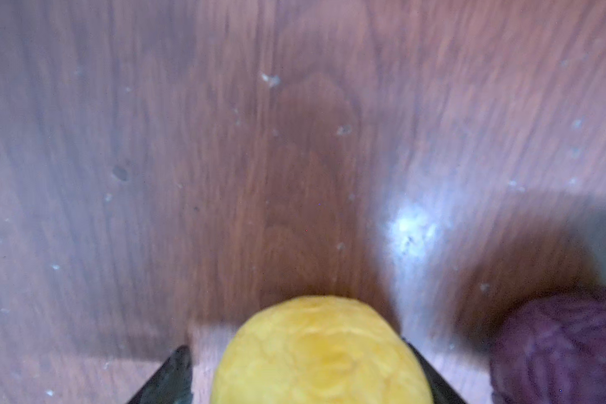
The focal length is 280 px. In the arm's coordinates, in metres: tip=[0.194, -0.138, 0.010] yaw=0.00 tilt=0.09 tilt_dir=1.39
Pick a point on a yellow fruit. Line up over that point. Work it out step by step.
Yellow fruit: pixel (317, 372)
Spot straight below the gripper: (294, 350)
Error right in the image ≈ 0.005 m
Error up in the image ≈ 0.025 m (measured parallel to the ground, though from here the point appears below the landing spot)
Image right, in the arm's axes = (cos(yaw), sin(yaw)) = (cos(0.00), sin(0.00)) = (1.000, 0.000)
Image up, in the arm's axes = (-sin(yaw), cos(yaw)) = (0.000, 1.000)
Move = error right × image right + error up × image up = 0.005 × (1.000, 0.000) + 0.025 × (0.000, 1.000) = (0.005, 0.025) m
Goal = tip + move = (0.194, -0.138) + (0.005, 0.025) = (0.199, -0.113) m
Length of the move = √(0.005² + 0.025²) = 0.025 m
Lined up to begin with (within 0.02 m)? 0.025 ≥ 0.02, so no
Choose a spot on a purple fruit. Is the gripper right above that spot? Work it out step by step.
Purple fruit: pixel (598, 357)
Spot straight below the gripper: (294, 350)
Error right in the image ≈ 0.071 m
Error up in the image ≈ 0.025 m (measured parallel to the ground, though from here the point appears below the landing spot)
Image right, in the arm's axes = (cos(yaw), sin(yaw)) = (cos(0.00), sin(0.00)) = (1.000, 0.000)
Image up, in the arm's axes = (-sin(yaw), cos(yaw)) = (0.000, 1.000)
Move = error right × image right + error up × image up = 0.071 × (1.000, 0.000) + 0.025 × (0.000, 1.000) = (0.071, 0.025) m
Goal = tip + move = (0.194, -0.138) + (0.071, 0.025) = (0.265, -0.113) m
Length of the move = √(0.071² + 0.025²) = 0.075 m
Lined up (within 0.02 m)? 0.075 ≥ 0.02, so no
